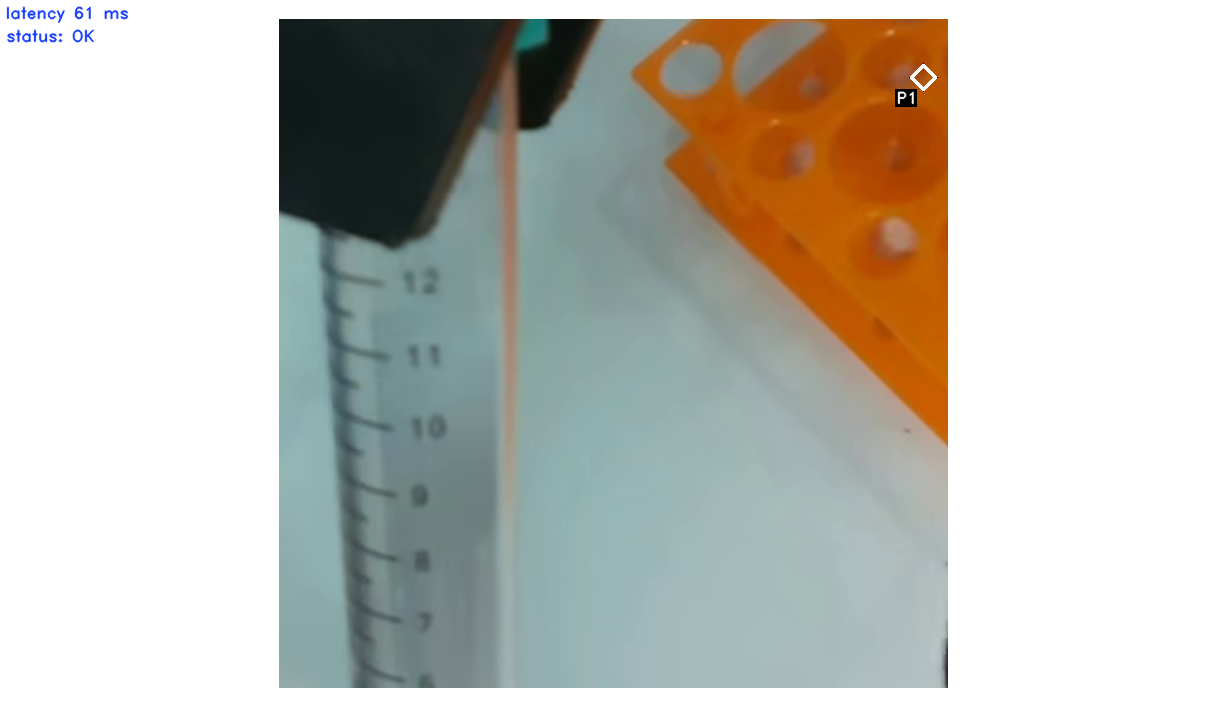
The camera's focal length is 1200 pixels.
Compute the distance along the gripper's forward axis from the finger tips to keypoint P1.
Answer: Around 195 millimeters.
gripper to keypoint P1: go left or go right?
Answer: Right.
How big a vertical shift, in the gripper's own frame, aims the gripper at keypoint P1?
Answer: Up: 8 millimeters.
